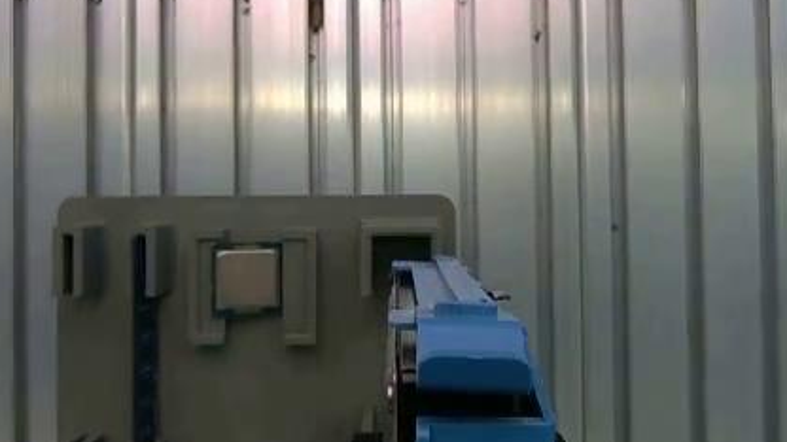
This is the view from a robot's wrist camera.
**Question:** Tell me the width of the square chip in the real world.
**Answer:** approximately 1.3 inches

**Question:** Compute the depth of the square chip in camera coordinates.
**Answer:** approximately 15.0 inches

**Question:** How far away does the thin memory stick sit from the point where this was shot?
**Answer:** approximately 15.1 inches

